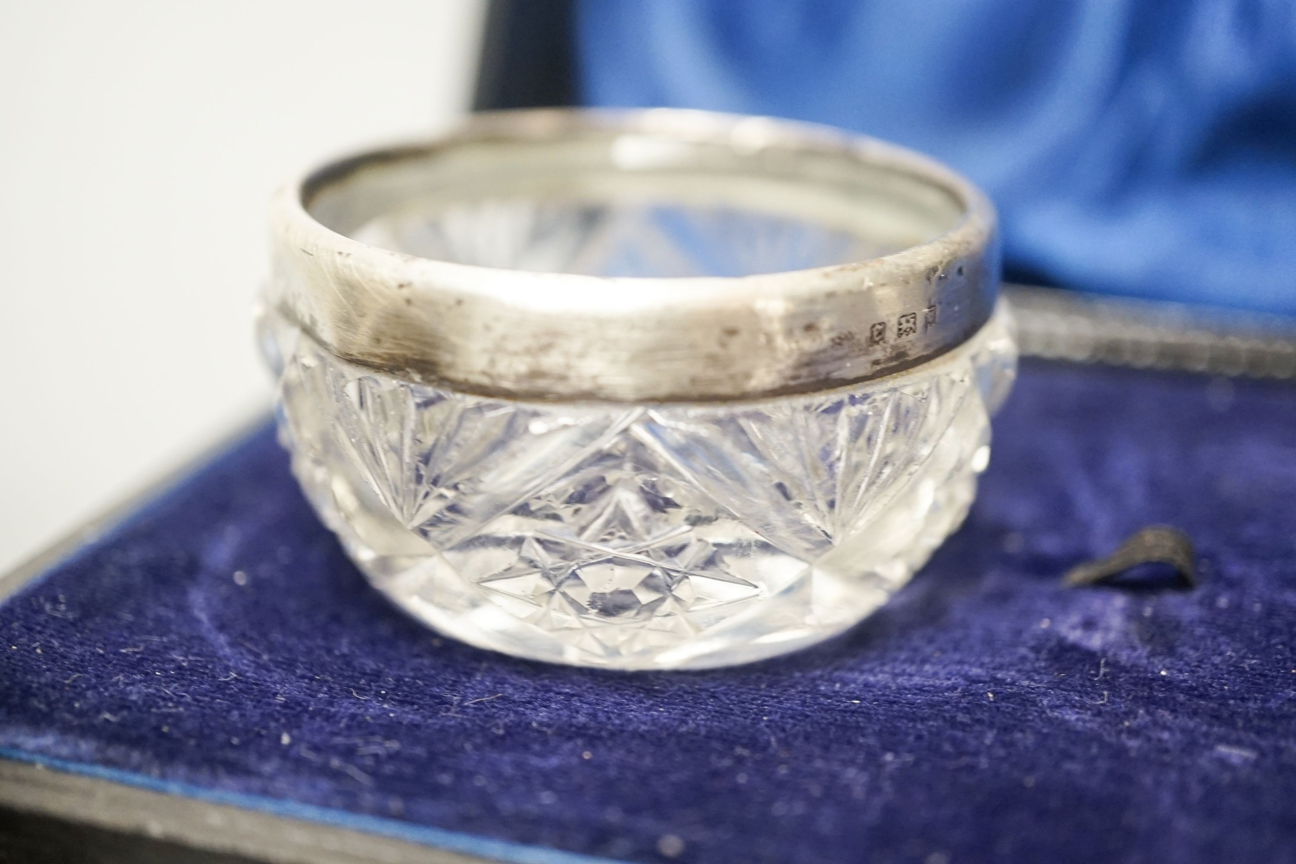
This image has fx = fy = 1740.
Hey, which is nearer the camera, the small dark metal fragment at <1138, 554> or the star cut glass base at <640, 501>?
The star cut glass base

distance camera the tarnished silver mount at <638, 311>
I need it in centimetres.
12.0 cm

Measure the star cut glass base at <640, 501> to the small dark metal fragment at <1138, 554>, straight line. I need it in centimetres.
4.9 cm

Distance between the tarnished silver mount at <638, 311> and the spot at pixel <89, 598> please
I need it in centimetres.
5.7 cm

In three-dimensional space, how far apart are the spot at pixel <364, 686> and the spot at pixel <453, 555>, in centimetres?
1.3 cm

Has the spot at pixel <89, 598> got more than 30 cm of space between it and the camera? Return a boolean.
False

How far back from the lens is the spot at pixel <364, 686>, in centimetres?
13.5 cm

